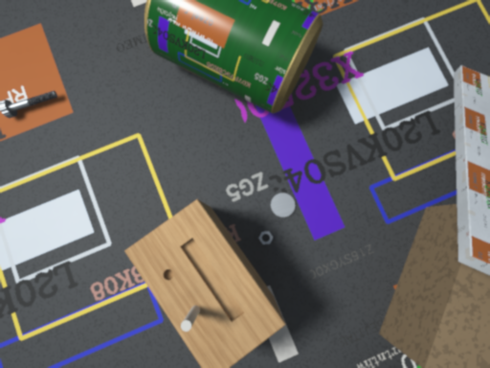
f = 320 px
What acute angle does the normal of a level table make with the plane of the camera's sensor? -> approximately 82 degrees
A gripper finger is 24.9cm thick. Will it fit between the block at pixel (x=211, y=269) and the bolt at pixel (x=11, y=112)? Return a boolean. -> false
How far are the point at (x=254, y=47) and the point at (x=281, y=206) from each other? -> approximately 12.0cm
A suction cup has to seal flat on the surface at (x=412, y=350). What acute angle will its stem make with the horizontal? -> approximately 0 degrees
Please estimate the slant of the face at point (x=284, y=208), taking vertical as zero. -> approximately 90 degrees
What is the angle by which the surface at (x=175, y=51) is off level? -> approximately 73 degrees
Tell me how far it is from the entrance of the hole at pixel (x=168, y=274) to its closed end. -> approximately 0.4cm
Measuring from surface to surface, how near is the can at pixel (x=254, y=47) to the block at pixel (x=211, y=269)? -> approximately 8.2cm
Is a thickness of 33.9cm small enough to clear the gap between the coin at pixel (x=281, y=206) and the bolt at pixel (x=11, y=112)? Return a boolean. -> false
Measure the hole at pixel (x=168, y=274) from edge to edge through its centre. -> approximately 0.6cm
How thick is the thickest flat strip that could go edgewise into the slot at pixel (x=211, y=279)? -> approximately 0.9cm
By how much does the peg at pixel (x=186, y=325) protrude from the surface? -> approximately 2.9cm
